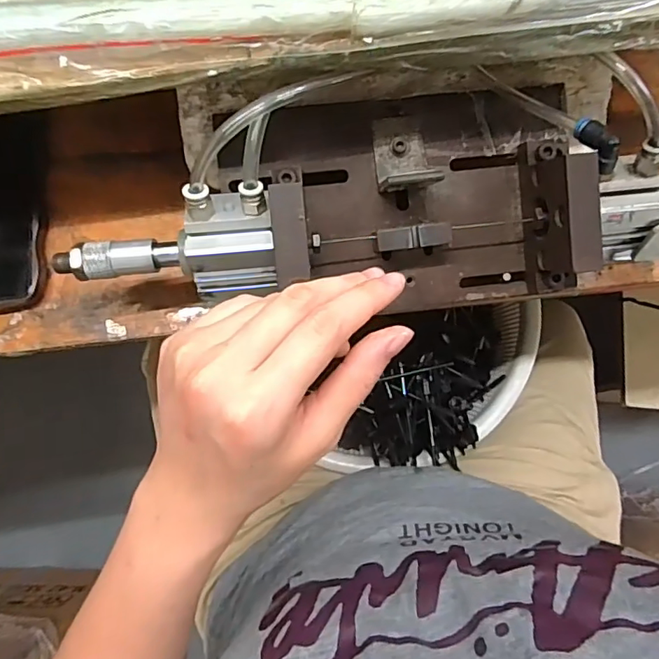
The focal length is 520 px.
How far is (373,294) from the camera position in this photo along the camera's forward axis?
0.21 m

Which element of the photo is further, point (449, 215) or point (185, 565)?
point (449, 215)

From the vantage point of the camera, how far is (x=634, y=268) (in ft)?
1.31

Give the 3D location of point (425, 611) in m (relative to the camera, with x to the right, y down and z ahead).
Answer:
(0.042, 0.120, 0.234)

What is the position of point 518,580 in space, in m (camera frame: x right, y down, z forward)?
(0.083, 0.108, 0.234)

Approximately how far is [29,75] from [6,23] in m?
0.03

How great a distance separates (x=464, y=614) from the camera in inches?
8.81

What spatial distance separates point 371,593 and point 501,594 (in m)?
0.06

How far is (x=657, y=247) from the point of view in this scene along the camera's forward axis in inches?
13.04

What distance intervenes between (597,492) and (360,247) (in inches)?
13.78

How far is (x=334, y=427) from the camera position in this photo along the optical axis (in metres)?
0.22

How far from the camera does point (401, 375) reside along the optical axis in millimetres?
521

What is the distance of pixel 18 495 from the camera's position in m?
1.15

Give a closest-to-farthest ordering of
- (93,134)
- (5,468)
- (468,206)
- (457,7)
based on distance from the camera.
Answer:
(457,7), (468,206), (93,134), (5,468)

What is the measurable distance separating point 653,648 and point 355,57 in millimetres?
298

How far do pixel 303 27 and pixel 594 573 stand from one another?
29.6cm

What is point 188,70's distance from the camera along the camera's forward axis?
27.4 cm

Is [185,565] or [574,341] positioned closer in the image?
[185,565]

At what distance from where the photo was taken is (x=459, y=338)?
568mm

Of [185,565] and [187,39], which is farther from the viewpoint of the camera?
[187,39]

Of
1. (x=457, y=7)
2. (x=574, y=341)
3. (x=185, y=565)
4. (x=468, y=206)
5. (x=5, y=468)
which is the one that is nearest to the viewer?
(x=185, y=565)

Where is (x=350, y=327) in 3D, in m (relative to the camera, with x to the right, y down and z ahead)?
(0.008, -0.001, 0.202)

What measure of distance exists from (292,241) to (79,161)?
0.716 ft
